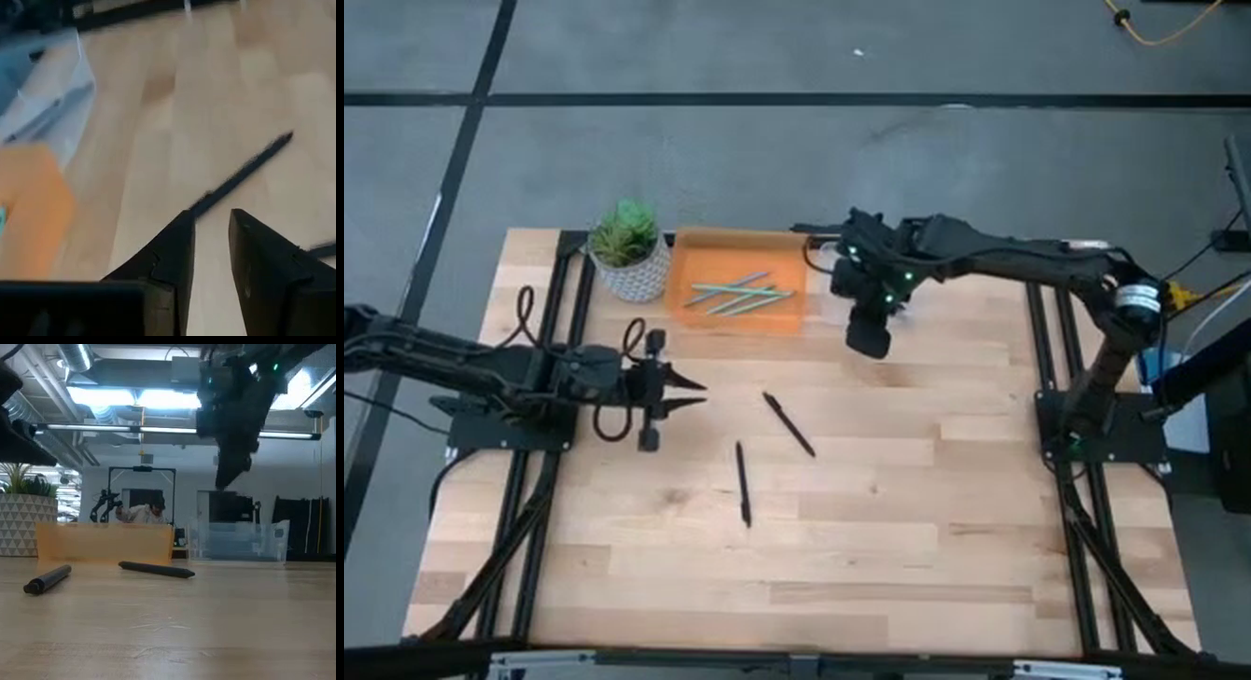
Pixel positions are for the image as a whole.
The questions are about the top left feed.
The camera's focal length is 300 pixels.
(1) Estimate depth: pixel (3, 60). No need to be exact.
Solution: 454 millimeters.
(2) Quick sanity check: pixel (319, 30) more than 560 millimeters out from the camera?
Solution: Nope.
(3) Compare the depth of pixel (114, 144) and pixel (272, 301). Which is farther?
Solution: Pixel (114, 144).
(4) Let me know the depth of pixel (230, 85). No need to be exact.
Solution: 374 millimeters.
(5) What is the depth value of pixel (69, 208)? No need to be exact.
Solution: 309 millimeters.
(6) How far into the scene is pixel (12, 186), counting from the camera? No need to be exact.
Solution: 331 millimeters.
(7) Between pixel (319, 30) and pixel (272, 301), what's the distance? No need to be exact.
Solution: 439 millimeters.
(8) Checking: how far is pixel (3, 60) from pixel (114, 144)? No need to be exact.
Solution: 239 millimeters.
